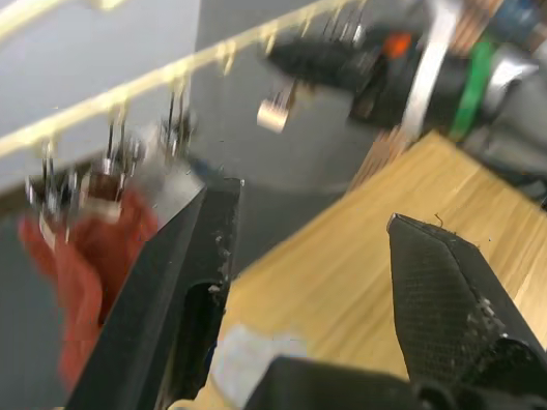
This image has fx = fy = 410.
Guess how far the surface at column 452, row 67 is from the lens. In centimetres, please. 23.8cm
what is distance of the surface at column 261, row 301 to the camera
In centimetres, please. 39.5cm
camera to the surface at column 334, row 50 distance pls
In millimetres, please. 246mm
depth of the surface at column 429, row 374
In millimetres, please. 74mm
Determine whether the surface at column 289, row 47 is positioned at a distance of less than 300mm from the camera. yep
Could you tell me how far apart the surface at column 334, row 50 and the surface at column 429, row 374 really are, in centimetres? 21.4cm
